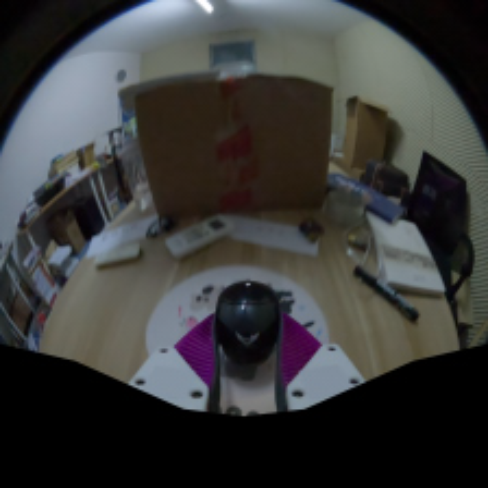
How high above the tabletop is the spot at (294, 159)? Its height is 12.8 centimetres.
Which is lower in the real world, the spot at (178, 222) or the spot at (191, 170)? It's the spot at (178, 222).
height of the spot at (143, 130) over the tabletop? It's 23.0 centimetres up.
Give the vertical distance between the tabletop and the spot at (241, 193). It's 5.1 centimetres up.
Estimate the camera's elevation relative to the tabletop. It's 22.4 centimetres up.
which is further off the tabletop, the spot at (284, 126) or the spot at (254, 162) It's the spot at (284, 126).
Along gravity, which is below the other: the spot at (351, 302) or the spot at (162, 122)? The spot at (351, 302) is lower.
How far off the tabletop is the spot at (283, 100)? Its height is 26.1 centimetres.
